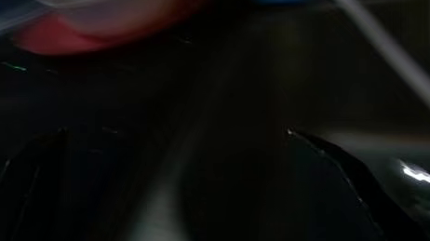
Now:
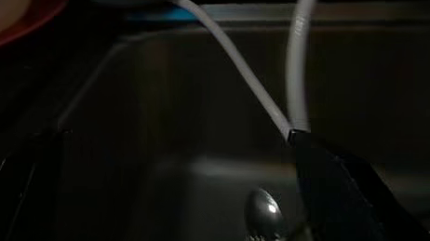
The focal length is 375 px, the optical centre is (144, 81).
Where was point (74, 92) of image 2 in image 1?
[226, 63]
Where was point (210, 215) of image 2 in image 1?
hidden
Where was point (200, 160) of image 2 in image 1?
[333, 133]
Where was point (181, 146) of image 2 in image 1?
[314, 120]
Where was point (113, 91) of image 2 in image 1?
[252, 66]
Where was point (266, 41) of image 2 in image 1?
[404, 10]
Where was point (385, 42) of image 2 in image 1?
out of view
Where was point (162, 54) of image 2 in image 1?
[294, 31]
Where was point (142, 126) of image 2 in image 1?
[277, 99]
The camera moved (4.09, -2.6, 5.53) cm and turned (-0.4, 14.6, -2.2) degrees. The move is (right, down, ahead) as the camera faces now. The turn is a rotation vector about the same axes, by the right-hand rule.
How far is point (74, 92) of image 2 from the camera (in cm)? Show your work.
In image 1: (226, 63)
Lens distortion: small
With the camera's turn undone = (226, 63) rotated by (0.4, -14.6, 2.2) degrees = (130, 62)
Shift in x = 130 - 74 = 56 px
Pixels from centre = 130 - 144 = -14 px
Depth = (focal length · move right - pixels from centre · move ahead) / shift = (375 · 4.09 - (-14) · 5.53) / 56 = (1533.75 - (-77.42)) / 56 = 1611.17 / 56 = 28.8 cm
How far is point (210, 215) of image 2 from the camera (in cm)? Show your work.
In image 1: hidden, so can't triangulate
Depth by eye ≈ 41.4 cm
